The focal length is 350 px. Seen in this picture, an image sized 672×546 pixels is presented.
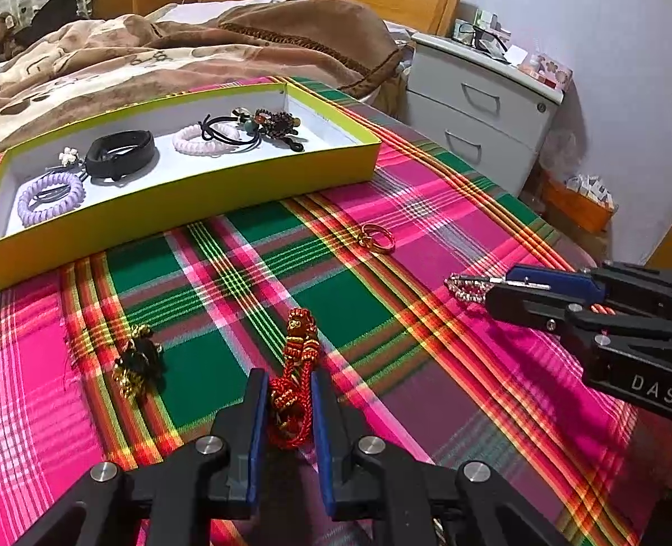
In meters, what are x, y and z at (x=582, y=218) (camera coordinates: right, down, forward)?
(0.806, -0.184, 0.901)

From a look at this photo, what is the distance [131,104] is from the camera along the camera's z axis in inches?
19.07

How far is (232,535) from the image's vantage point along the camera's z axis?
0.089m

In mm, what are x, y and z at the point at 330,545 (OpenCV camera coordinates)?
(2, 95, 93)

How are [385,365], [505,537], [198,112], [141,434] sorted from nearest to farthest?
[505,537] < [141,434] < [385,365] < [198,112]

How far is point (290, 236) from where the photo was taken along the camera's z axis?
0.645 feet

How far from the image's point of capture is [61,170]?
0.688 ft

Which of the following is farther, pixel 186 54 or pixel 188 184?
pixel 186 54

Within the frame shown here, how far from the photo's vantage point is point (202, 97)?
10.75 inches

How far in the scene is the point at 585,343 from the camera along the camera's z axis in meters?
0.108

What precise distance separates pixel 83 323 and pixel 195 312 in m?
0.058

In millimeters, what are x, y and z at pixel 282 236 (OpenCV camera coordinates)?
(-31, -21, 195)

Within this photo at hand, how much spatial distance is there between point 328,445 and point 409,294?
11.7 centimetres

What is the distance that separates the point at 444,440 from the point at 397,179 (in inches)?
7.89

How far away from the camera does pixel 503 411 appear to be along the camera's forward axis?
0.467ft

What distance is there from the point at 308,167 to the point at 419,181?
0.102 meters

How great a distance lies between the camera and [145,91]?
51.4 cm

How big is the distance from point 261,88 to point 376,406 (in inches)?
11.97

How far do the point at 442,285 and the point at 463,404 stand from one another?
73 millimetres

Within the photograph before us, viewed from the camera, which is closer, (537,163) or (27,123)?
(27,123)

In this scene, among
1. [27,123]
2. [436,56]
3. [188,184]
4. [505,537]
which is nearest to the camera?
[505,537]

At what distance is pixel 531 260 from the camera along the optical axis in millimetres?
232

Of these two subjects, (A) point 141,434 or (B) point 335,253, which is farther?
(B) point 335,253
